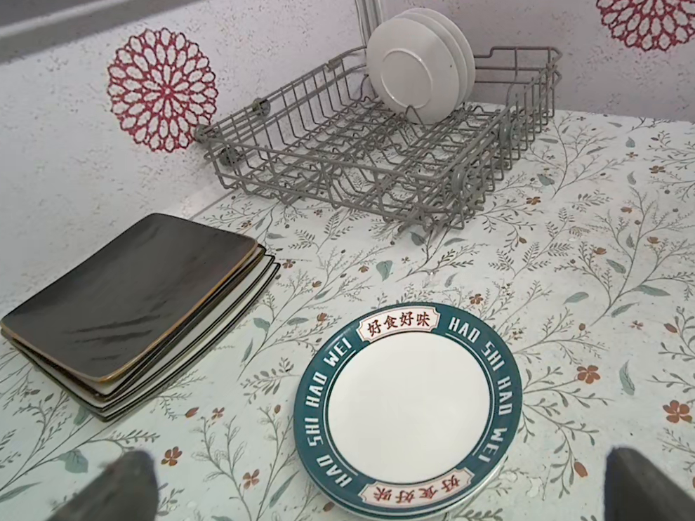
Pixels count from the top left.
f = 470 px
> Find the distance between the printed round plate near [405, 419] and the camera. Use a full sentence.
The printed round plate near [405, 419] appears at a camera distance of 0.371 metres.
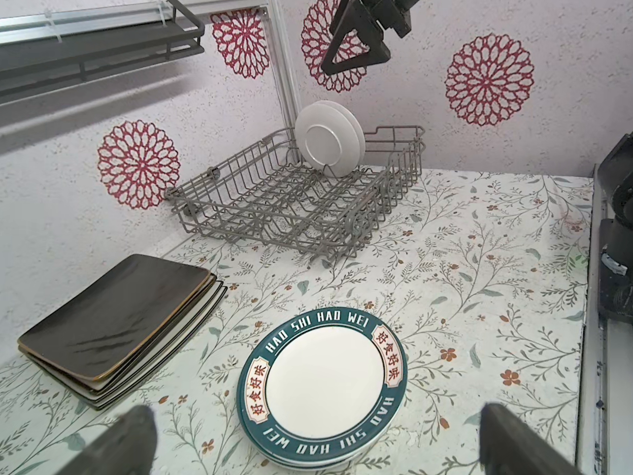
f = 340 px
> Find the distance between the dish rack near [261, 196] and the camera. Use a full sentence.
The dish rack near [261, 196] appears at a camera distance of 0.854 metres.
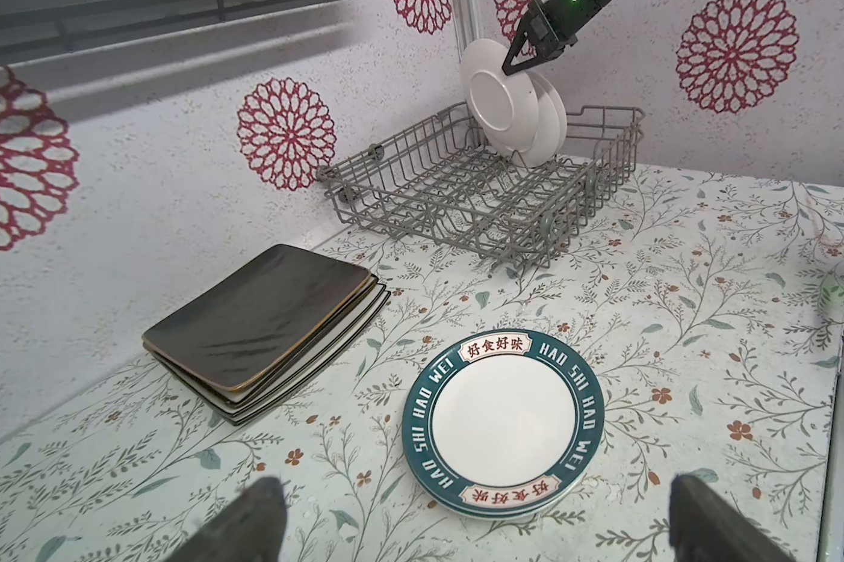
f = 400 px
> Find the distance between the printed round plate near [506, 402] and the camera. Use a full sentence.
The printed round plate near [506, 402] appears at a camera distance of 0.383 metres.
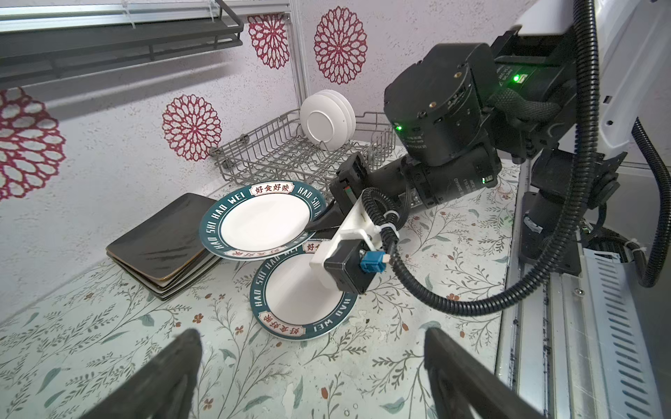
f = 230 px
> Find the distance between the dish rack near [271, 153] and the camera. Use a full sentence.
The dish rack near [271, 153] appears at a camera distance of 0.866 metres.
